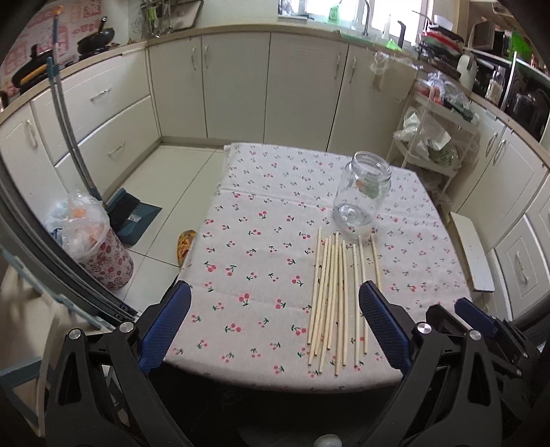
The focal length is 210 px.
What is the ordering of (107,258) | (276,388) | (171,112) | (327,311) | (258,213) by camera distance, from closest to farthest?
(276,388) < (327,311) < (258,213) < (107,258) < (171,112)

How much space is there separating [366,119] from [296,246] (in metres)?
0.96

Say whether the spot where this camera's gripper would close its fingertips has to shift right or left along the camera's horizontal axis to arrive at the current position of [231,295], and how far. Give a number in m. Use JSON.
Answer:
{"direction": "left", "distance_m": 0.056}

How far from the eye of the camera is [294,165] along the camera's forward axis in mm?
473

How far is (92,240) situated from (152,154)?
3.192 feet

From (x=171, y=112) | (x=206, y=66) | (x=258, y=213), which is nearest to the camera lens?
(x=258, y=213)

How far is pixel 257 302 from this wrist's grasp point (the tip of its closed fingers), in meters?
0.15

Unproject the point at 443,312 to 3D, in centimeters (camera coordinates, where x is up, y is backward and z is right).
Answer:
(-7.1, -11.7, 13.6)

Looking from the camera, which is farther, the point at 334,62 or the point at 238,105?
the point at 238,105

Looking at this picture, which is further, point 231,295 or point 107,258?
point 107,258

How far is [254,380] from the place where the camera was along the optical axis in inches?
7.63

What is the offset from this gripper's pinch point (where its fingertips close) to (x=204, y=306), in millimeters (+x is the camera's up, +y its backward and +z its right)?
(-71, -117, -89)

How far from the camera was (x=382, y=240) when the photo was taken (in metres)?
0.35

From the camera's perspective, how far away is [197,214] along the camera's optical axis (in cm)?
92.9

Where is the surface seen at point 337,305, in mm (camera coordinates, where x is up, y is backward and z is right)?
(-112, -268, 87)

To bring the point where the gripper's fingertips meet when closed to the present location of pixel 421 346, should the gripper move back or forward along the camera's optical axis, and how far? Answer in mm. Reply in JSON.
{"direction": "back", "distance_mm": 76}

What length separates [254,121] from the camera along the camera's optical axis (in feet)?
3.64

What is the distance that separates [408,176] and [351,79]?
2.142 feet

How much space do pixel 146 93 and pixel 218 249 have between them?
1282mm

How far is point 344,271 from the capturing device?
0.30 metres

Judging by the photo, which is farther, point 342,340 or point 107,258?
point 107,258

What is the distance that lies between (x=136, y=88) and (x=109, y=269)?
1024mm

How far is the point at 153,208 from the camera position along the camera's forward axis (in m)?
0.90

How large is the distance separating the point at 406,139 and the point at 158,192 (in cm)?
126.3

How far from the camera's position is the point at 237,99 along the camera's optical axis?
1.02 m

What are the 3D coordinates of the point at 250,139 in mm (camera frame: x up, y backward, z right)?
(511, -1214, -144)

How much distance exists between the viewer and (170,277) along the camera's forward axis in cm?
71.6
